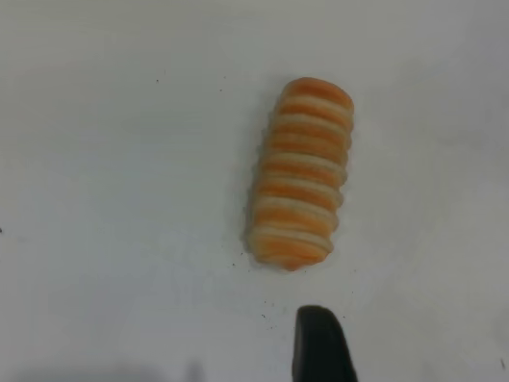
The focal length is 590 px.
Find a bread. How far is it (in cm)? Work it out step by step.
Position in the image: (299, 173)
Edge pixels: (280, 268), (321, 79)
Span in pixels = √((321 - 280)² + (268 - 79)²) = 193 px
True span ≈ 14.7 cm
Distance from the camera = focal length × true span / span in pixels = 590 × 14.7 / 193 = 44.9 cm
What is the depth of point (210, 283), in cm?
42.4
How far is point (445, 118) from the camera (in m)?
0.491
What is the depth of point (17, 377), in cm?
38.8
